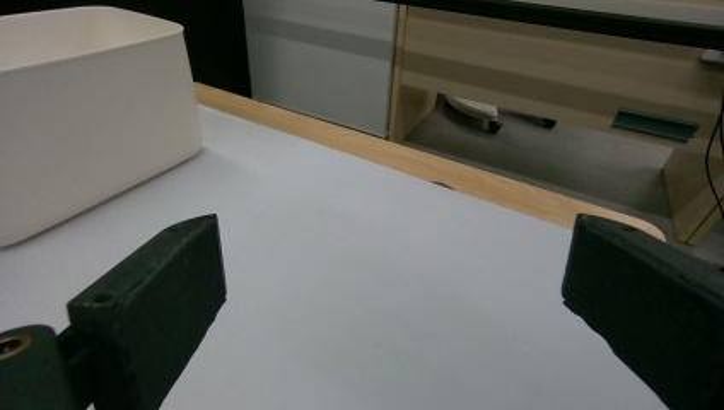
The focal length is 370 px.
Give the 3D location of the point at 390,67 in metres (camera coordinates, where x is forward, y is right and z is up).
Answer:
(1.477, 0.115, 0.546)

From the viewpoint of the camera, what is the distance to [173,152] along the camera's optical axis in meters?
0.425

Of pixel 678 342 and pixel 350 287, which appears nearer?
pixel 678 342

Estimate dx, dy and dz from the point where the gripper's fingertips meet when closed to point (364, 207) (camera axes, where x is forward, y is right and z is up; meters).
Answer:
(0.284, -0.005, 0.003)

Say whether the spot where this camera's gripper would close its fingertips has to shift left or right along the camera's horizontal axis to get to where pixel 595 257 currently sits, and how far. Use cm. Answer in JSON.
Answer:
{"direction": "right", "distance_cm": 4.4}

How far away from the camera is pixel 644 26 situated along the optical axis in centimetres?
80.3

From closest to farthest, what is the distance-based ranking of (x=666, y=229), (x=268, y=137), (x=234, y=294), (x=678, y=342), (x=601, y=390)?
(x=678, y=342)
(x=601, y=390)
(x=234, y=294)
(x=268, y=137)
(x=666, y=229)

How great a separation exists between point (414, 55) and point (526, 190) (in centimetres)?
111.5

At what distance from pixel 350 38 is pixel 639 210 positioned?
1323 millimetres

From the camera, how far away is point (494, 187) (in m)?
0.473

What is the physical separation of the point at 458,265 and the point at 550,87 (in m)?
1.172

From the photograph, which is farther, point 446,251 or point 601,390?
point 446,251

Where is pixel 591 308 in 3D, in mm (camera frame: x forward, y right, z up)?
(85, 53, -24)

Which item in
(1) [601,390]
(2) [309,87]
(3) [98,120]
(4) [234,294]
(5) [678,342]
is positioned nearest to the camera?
(5) [678,342]

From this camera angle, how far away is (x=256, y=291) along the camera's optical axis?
1.000ft

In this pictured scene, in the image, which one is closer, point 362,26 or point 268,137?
point 268,137

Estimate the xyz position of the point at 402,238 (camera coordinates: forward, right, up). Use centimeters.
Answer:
(36.2, 4.0, -3.3)

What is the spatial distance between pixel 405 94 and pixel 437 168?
1194mm

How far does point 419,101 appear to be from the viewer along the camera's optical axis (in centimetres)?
181.0

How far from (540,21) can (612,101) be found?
0.495 metres

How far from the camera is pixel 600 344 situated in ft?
0.904

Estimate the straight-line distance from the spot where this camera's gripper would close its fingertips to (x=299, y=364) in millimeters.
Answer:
185

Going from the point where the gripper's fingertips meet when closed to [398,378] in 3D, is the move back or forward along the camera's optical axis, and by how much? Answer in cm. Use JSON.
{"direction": "forward", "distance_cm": 13.8}

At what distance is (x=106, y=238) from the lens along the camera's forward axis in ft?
1.134

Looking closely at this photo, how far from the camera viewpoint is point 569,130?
6.431ft

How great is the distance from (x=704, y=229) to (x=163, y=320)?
1680 mm

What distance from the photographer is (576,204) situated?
0.449 metres
